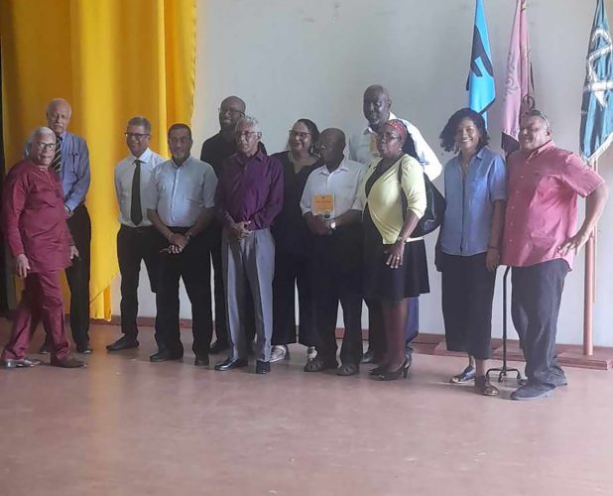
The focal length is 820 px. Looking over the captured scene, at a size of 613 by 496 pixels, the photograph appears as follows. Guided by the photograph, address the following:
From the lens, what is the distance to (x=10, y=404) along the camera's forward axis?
401cm

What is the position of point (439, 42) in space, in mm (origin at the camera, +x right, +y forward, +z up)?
(867, 5355, 1338)

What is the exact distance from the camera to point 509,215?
4113mm

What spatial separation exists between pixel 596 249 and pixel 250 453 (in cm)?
286

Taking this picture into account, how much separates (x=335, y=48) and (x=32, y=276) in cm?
250

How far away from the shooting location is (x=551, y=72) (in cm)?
513

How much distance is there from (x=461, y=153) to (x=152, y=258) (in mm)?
1979

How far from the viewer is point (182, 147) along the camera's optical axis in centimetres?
476

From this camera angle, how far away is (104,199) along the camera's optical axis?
6.05 metres

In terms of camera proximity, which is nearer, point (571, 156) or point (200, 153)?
point (571, 156)

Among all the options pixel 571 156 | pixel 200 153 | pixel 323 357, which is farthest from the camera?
pixel 200 153

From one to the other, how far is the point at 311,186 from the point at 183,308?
82.0 inches

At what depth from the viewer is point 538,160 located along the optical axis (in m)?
4.04

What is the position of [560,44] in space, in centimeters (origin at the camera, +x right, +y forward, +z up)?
(158, 511, 127)

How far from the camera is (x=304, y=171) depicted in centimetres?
463

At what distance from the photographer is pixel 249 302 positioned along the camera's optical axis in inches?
187

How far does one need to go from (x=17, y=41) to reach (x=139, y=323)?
233 cm

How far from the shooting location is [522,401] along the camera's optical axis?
13.4 ft

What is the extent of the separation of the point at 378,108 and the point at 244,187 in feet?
2.88

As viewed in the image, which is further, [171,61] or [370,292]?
[171,61]

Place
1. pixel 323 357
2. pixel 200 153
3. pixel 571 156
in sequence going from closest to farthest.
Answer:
pixel 571 156
pixel 323 357
pixel 200 153

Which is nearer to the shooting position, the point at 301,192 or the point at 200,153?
the point at 301,192

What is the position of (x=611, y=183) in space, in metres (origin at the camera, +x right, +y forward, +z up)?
(1.88, 5.07, 0.40)
